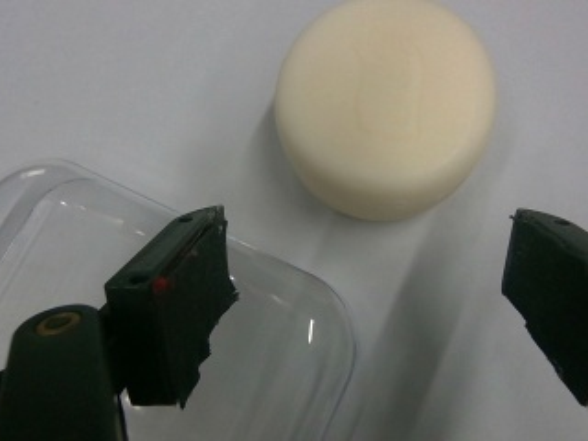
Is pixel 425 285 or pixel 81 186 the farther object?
pixel 81 186

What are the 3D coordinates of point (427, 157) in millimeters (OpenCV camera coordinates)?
(35, -17, 103)

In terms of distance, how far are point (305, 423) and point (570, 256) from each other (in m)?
0.096

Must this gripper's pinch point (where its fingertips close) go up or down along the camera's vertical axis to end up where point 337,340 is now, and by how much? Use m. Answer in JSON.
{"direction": "down", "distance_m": 0.034}

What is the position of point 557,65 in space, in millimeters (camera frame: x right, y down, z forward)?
(100, -59, 141)

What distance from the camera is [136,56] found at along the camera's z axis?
172mm

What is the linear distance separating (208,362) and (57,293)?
6.3cm

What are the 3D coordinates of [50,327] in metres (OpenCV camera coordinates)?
(-0.039, 0.017, 0.067)

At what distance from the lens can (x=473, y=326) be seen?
0.413 feet

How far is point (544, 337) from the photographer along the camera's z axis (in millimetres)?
77

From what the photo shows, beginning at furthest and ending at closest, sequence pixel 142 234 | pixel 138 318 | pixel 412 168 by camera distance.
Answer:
pixel 142 234, pixel 412 168, pixel 138 318

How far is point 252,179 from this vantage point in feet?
0.493

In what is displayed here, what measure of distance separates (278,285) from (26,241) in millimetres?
99

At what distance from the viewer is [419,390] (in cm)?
12.4

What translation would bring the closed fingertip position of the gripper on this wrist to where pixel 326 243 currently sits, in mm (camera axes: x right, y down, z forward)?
(-9, 2, 29)

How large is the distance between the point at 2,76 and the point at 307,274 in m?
0.159

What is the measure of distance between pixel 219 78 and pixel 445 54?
0.300ft

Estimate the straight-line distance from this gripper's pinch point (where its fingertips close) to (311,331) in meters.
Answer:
0.041

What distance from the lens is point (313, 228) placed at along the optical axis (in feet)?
0.465

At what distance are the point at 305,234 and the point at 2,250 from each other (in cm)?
11.6

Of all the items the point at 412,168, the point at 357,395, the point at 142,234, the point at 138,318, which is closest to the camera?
the point at 138,318

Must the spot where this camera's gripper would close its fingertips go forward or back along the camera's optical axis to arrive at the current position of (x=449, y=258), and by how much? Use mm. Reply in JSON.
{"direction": "forward", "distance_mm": 21}

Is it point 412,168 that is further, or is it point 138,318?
point 412,168

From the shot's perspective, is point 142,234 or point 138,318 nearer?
point 138,318

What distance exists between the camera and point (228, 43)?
16.7 cm

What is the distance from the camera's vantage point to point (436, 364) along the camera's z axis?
0.411 feet

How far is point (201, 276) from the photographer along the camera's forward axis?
0.083m
